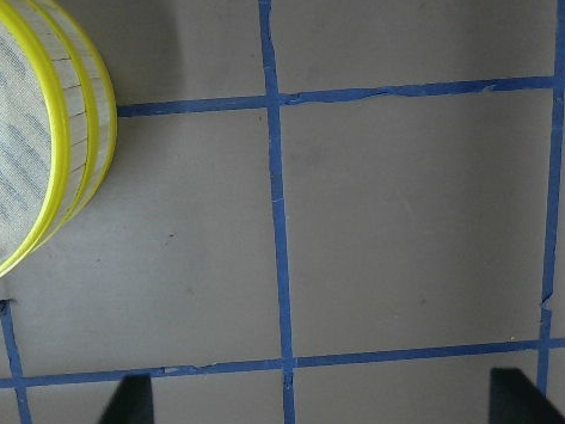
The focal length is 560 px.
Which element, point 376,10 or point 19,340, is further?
point 19,340

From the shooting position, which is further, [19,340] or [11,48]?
[19,340]

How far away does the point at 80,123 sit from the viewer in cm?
35.6

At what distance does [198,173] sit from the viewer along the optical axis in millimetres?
462

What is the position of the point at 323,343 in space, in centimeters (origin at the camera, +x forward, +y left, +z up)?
(51.0, -3.7, -11.9)

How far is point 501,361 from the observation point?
52.1cm

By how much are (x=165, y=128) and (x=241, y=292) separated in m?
0.157

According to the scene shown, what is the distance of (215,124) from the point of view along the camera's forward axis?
451mm

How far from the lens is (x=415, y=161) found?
0.466 m

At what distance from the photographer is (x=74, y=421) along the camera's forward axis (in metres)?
0.524

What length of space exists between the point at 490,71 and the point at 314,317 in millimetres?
257

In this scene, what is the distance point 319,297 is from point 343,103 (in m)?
0.172

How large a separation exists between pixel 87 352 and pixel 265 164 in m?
0.236

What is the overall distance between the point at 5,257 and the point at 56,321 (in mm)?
144

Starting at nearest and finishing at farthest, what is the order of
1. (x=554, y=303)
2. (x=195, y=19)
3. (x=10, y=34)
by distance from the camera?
(x=10, y=34) < (x=195, y=19) < (x=554, y=303)

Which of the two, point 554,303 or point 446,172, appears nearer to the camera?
point 446,172

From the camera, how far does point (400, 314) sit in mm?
504

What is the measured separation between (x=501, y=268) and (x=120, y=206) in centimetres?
33.5

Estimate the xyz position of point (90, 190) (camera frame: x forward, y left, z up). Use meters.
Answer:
(0.422, 0.147, 0.016)

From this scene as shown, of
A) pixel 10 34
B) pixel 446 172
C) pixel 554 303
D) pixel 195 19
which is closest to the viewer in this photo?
pixel 10 34

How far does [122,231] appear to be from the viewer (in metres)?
0.474

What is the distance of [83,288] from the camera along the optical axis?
0.487 meters

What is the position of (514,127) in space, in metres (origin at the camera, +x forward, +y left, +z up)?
(0.461, -0.192, 0.071)
